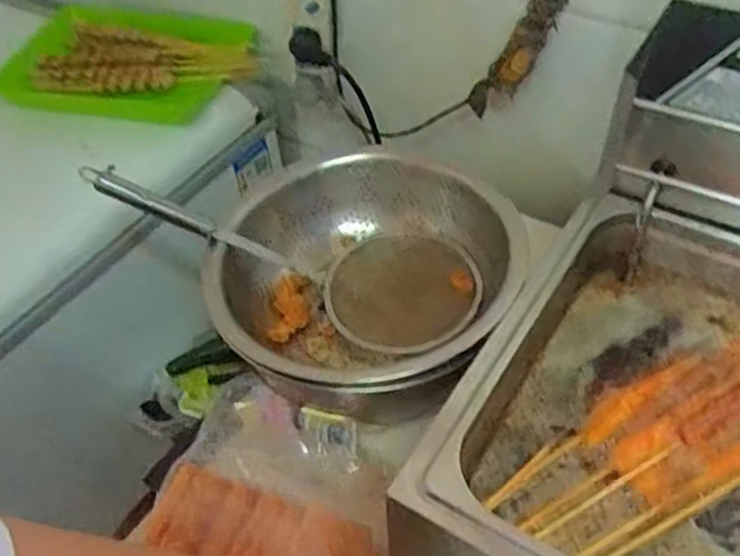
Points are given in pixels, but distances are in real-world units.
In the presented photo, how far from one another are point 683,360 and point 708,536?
0.458 feet

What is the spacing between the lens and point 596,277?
61.7cm

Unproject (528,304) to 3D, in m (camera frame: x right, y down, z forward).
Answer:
(0.118, 0.020, 0.535)

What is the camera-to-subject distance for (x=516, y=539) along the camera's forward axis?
1.372ft

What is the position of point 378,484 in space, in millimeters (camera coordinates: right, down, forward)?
(7, 167, 581)

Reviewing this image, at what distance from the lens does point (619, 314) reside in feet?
1.987

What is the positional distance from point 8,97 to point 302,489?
2.594 feet

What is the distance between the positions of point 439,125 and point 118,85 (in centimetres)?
54.3

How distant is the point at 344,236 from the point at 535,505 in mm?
324

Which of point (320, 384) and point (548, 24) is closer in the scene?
point (320, 384)

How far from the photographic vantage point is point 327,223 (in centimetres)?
72.0

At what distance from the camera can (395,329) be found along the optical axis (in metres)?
0.661

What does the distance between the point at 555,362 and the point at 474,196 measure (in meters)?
0.175

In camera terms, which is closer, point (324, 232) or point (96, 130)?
point (324, 232)

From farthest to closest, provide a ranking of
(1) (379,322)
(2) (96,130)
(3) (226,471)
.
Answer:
(2) (96,130) → (1) (379,322) → (3) (226,471)

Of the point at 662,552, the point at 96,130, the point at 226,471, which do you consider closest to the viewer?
the point at 662,552

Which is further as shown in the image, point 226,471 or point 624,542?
point 226,471

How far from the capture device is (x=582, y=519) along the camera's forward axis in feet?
1.607

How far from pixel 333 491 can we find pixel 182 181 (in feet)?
1.803

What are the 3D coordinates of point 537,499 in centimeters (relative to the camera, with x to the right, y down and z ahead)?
(11.7, 15.5, 50.3)

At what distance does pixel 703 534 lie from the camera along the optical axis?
48.0 centimetres

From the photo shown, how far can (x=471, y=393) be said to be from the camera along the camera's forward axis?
487mm

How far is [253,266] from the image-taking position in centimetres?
67.5
